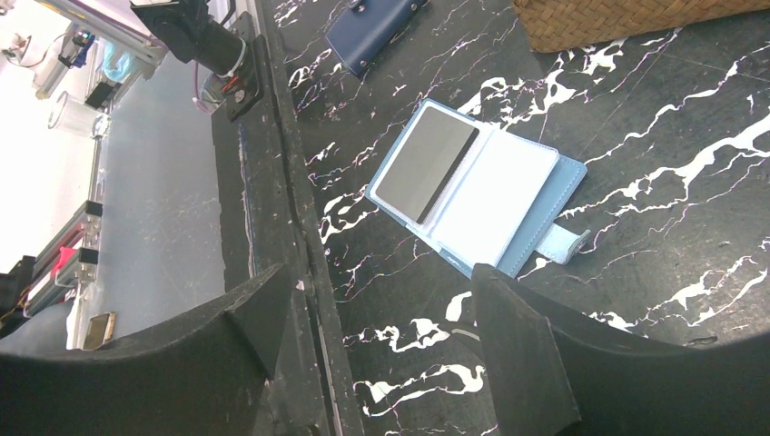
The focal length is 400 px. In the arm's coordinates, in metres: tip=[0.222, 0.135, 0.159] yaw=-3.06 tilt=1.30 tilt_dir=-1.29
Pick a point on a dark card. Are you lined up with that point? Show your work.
Dark card: pixel (425, 163)
Spot straight below the gripper: (499, 313)
Gap right in the image ≈ -0.040 m
Gap up in the image ≈ 0.119 m
Image right, in the arm's axes = (cos(yaw), sin(yaw)) = (cos(-3.06), sin(-3.06)) = (-0.997, -0.082)
Image up, in the arm's axes = (-sin(yaw), cos(yaw)) = (0.082, -0.997)
Move = gap right * image right + gap up * image up = -0.040 * (-0.997, -0.082) + 0.119 * (0.082, -0.997) = (0.050, -0.115) m
New position = tip + move = (0.222, 0.135) + (0.050, -0.115) = (0.272, 0.020) m
Distance to move = sqrt(0.050^2 + (-0.115)^2) = 0.125 m
Lined up (within 0.02 m)? 0.125 >= 0.02, so no
